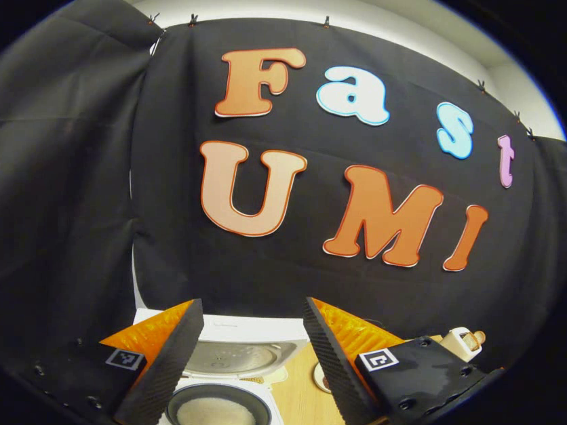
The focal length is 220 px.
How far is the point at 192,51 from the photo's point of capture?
19.01 inches

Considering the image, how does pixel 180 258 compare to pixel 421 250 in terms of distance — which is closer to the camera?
pixel 421 250

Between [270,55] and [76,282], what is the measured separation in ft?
3.262

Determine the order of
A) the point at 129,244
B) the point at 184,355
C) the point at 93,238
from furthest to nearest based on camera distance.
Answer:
the point at 129,244 > the point at 93,238 > the point at 184,355

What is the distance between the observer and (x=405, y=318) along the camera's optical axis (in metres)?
0.621

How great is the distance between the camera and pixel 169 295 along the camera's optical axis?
0.774 metres

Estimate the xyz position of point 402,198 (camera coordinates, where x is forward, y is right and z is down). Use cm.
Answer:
(54.4, 33.6, -4.2)

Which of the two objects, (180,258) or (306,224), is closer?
(306,224)

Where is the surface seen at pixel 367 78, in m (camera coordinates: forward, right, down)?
(0.478, 0.260, -0.431)

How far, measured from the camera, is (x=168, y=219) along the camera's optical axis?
67.9 centimetres

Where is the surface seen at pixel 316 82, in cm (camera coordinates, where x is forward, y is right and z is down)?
(50.1, 10.6, -40.9)

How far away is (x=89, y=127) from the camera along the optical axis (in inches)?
14.78

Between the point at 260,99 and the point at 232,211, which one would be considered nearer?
the point at 260,99

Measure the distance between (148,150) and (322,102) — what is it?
0.573 metres

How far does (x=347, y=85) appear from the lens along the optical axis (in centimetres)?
49.2

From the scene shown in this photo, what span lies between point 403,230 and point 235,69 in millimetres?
724

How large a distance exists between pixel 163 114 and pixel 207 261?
58.6 centimetres

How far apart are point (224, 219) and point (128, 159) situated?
1.416 ft

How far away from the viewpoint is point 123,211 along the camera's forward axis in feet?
2.048

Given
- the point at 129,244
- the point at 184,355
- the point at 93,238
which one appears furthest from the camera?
the point at 129,244

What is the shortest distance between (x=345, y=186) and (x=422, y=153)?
0.867ft

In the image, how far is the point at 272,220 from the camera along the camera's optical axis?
0.619 metres

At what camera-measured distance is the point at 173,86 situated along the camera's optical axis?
0.530 m
